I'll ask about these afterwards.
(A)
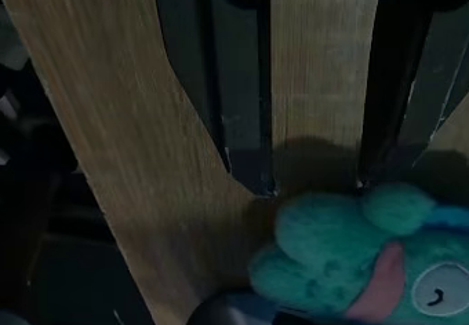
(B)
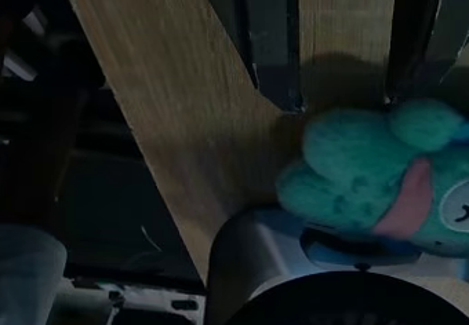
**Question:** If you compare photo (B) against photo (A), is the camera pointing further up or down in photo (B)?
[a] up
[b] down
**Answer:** b

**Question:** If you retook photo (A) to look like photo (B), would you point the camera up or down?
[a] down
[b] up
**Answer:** a

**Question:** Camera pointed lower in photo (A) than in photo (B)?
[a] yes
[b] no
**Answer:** b

